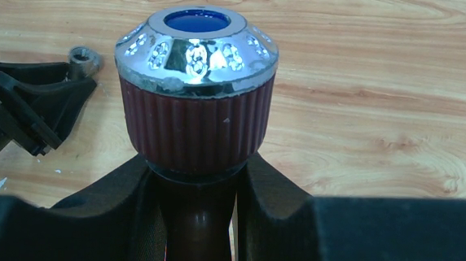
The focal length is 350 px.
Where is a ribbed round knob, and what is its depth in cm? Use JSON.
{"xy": [195, 58], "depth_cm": 7.1}
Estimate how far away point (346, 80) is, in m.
0.404
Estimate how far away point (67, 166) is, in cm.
38.8
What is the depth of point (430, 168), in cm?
37.8
